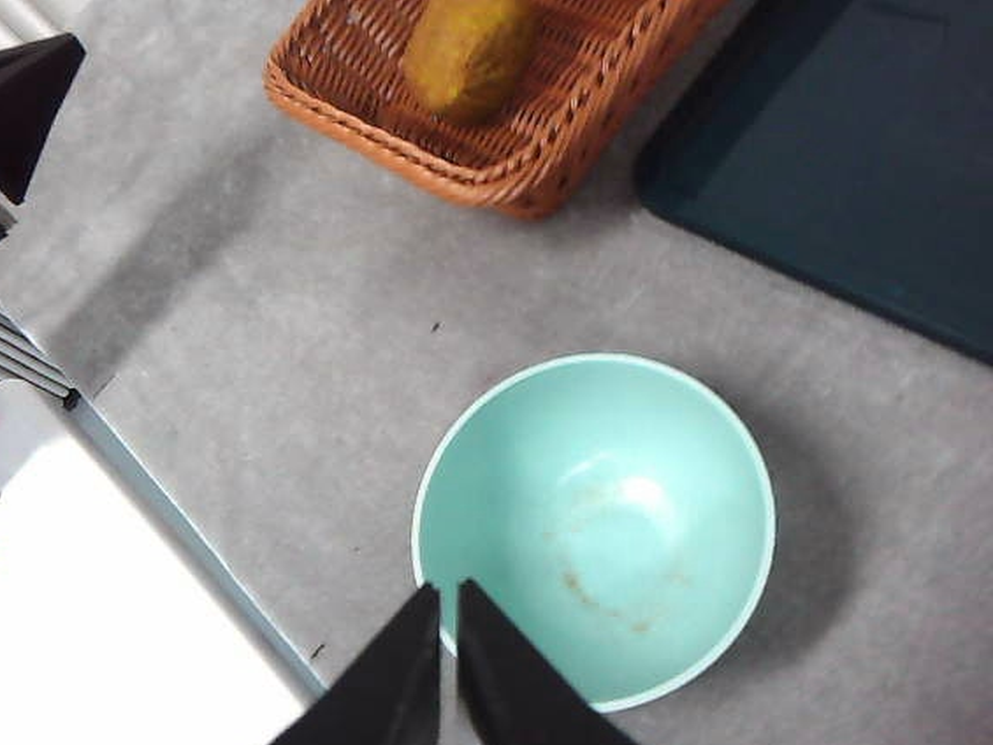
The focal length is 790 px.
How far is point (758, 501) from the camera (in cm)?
25.7
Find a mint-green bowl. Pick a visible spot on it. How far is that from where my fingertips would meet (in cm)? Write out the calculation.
Where the fingertips would meet: pixel (450, 607), depth: about 12.3 cm
Mint-green bowl: pixel (596, 491), depth: about 31.3 cm
Forward = object depth - fingertip depth = 31.3 - 12.3 = 19.0 cm
Right of the fingertips: about 5.9 cm
Down from the fingertips: about -0.1 cm
Straight-line distance = sqrt(forward^2 + right^2 + down^2) = sqrt(19.0^2 + 5.9^2 + (-0.1)^2) = 19.9 cm
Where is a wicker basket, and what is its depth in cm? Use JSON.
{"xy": [334, 76], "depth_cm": 42.7}
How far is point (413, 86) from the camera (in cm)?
39.6
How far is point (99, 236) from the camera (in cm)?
51.6
